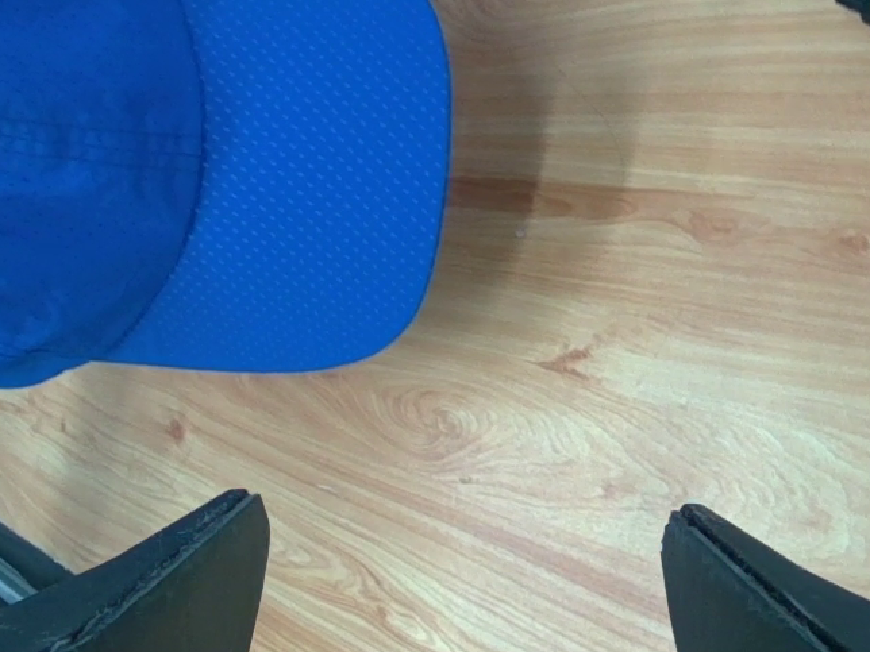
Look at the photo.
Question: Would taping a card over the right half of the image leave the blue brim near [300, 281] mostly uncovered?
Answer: Yes

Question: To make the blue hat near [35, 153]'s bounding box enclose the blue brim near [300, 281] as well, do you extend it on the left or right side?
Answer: Right

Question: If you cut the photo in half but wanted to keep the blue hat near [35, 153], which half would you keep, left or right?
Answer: Left

